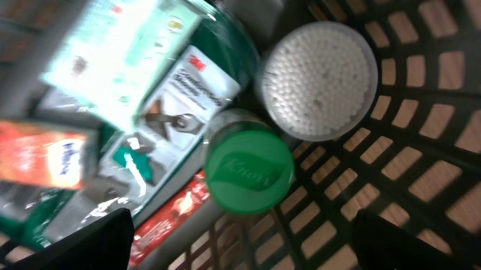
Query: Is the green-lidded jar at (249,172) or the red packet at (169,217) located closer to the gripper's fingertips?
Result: The green-lidded jar
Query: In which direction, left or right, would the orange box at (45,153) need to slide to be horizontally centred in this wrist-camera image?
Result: Right
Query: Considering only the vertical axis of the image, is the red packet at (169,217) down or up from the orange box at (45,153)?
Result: Down
